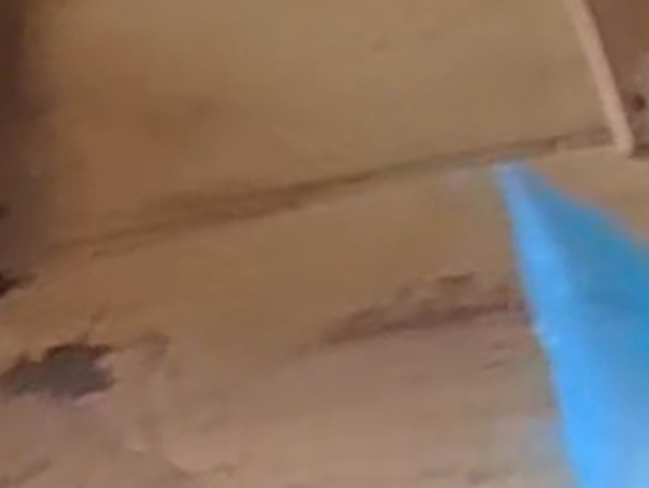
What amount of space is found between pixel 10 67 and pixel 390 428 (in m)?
0.21

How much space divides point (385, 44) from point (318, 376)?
0.470 feet

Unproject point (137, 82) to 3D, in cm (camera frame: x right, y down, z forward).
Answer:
(-7.1, -6.1, 64.0)

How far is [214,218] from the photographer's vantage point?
61.3 centimetres

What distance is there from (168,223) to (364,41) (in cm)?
10.7

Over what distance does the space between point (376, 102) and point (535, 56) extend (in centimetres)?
6.4

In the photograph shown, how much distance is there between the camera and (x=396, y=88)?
2.096 ft

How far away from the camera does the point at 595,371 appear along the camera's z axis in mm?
434

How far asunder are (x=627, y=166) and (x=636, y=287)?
0.615ft

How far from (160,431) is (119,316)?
0.05 m

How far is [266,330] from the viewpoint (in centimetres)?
58.9

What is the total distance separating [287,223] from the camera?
2.010 ft

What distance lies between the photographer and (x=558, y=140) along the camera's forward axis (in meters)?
0.62

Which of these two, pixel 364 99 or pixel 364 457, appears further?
pixel 364 99

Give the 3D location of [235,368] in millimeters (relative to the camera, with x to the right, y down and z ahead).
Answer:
(-30, 42, 582)

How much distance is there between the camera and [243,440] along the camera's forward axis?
1.857 feet

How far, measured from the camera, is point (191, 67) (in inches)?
25.27

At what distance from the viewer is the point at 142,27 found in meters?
0.65

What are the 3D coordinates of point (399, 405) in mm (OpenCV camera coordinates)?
(25, 54, 568)
